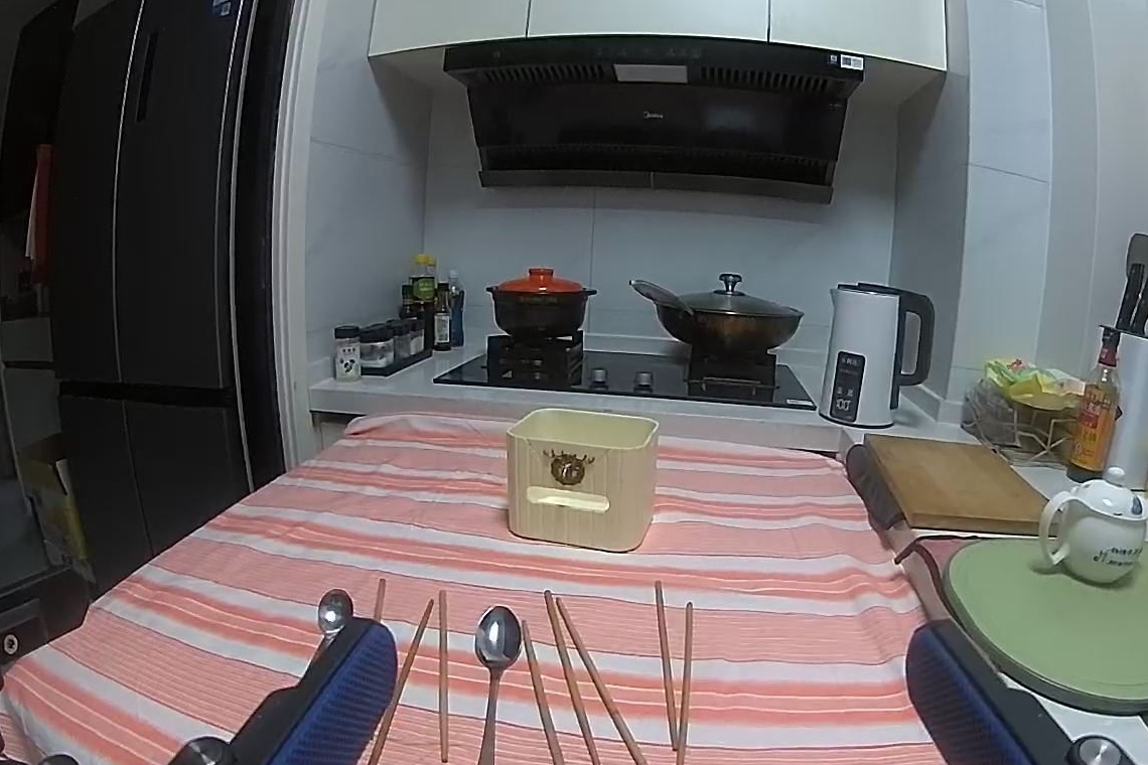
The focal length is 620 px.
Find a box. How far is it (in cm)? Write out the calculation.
Position in the image: (578, 465)
Endpoints: (507, 473), (654, 485)
Size in the image = √((654 − 507)² + (485 − 473)²) = 147 px
True size ≈ 16.7 cm
Depth = focal length × true size ÷ size in the image = 620 × 16.7 ÷ 147 = 70.4 cm
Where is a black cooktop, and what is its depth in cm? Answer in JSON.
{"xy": [528, 365], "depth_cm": 130.5}
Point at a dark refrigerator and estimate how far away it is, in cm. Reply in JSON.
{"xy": [164, 288], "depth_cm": 103.0}
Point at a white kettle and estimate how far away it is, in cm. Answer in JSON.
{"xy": [1099, 543], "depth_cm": 46.5}
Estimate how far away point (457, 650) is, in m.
0.496
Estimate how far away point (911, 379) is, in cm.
100.8
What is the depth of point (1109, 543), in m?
0.459
